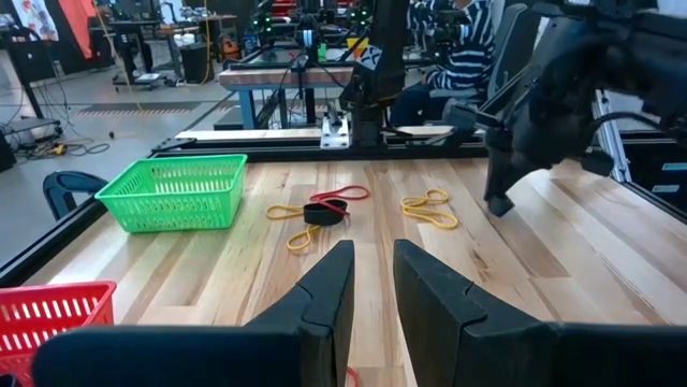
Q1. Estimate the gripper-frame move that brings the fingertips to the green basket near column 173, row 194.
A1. left: 0.202 m, down: 0.073 m and forward: 0.264 m

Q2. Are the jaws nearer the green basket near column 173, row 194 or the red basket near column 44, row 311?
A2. red basket

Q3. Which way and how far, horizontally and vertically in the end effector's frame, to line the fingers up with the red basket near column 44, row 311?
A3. left: 0.234 m and down: 0.112 m

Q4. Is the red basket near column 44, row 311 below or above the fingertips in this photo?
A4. below

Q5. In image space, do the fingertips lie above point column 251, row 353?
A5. yes

